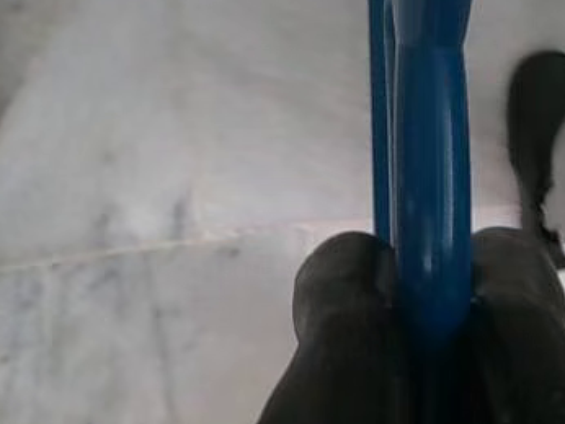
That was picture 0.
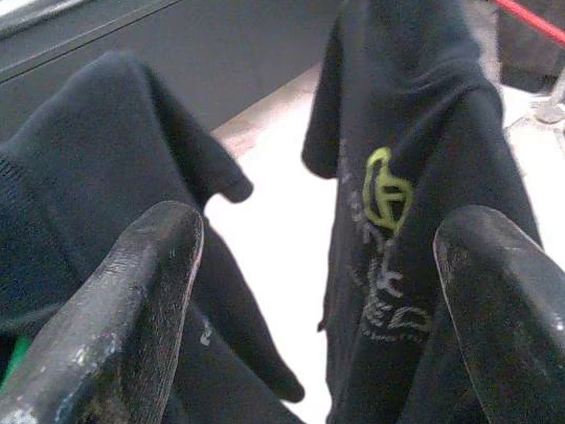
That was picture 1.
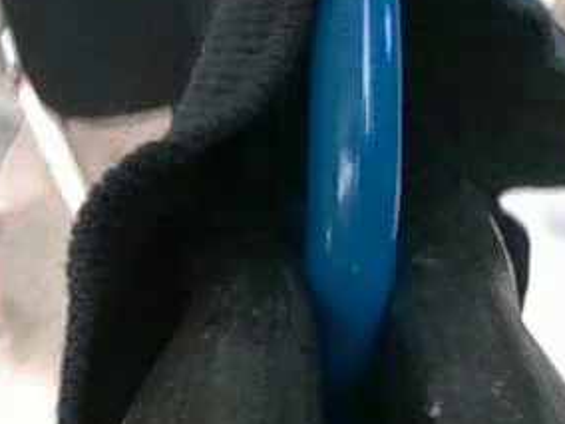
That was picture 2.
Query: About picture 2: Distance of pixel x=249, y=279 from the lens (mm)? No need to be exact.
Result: 72
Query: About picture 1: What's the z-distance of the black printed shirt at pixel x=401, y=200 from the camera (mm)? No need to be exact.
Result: 243
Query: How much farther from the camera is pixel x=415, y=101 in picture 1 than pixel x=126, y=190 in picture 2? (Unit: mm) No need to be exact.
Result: 128
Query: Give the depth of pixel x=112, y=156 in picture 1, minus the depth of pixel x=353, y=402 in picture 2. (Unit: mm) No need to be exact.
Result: 107
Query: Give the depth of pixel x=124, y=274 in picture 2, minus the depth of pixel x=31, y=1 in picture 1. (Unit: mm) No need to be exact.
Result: -688
